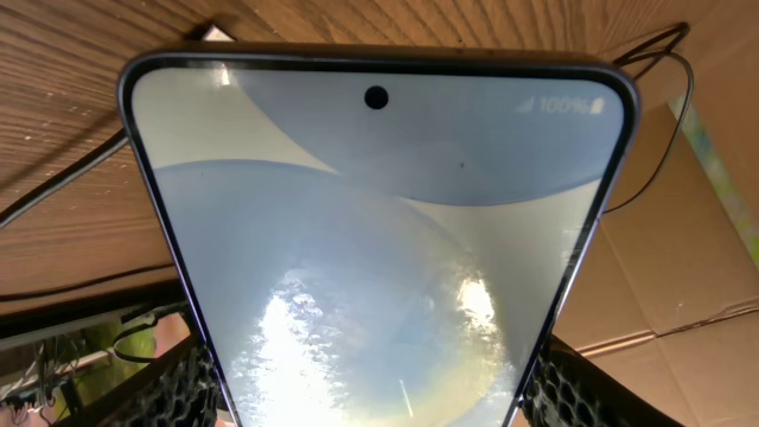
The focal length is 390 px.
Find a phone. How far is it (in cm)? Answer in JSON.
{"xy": [381, 178], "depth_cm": 6.1}
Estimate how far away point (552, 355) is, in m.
0.082
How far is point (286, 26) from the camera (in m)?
0.124
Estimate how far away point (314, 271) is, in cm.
7.1
